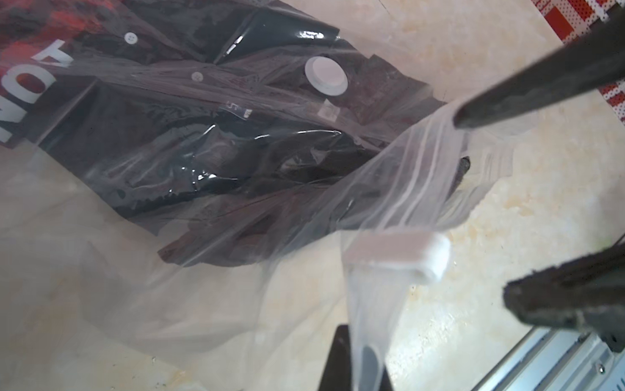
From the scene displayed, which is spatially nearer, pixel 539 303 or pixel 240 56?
pixel 539 303

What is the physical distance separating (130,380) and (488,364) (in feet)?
1.15

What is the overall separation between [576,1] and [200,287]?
32.20 inches

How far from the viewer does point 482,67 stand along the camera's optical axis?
1.430 feet

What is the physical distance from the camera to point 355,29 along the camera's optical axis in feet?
1.36

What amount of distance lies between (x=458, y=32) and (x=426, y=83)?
0.463ft

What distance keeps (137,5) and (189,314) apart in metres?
0.32

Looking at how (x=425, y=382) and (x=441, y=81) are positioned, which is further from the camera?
(x=441, y=81)

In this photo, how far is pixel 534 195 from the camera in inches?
14.99

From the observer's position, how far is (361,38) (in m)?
0.41

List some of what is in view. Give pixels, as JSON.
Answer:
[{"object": "folded shirt", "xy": [171, 132]}, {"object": "vacuum bag", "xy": [162, 278]}]

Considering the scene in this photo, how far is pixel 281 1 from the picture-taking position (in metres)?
0.40

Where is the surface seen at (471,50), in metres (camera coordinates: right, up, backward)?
(0.271, 0.233, -0.443)

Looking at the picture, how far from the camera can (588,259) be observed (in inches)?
3.21

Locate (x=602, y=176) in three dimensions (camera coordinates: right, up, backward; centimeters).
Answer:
(48.0, 2.9, -41.0)

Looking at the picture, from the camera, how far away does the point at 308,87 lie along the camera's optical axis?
0.33 m

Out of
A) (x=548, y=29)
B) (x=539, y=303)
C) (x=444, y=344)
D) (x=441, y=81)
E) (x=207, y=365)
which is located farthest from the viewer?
(x=548, y=29)

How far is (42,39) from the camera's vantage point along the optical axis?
306 millimetres
